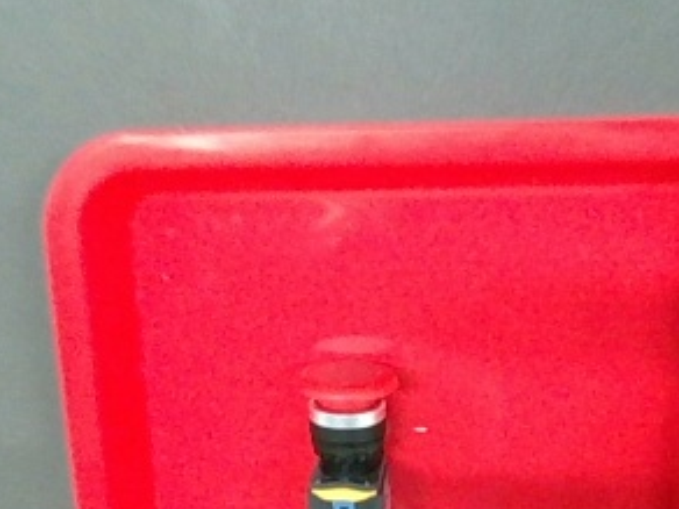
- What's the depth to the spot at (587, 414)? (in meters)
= 0.346
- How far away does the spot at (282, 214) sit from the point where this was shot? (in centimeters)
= 34.9
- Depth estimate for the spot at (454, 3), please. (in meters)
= 0.329
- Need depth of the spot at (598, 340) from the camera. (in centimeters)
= 34.0
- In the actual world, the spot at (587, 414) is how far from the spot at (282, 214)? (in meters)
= 0.140
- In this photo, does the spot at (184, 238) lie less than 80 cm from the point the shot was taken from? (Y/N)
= Y.
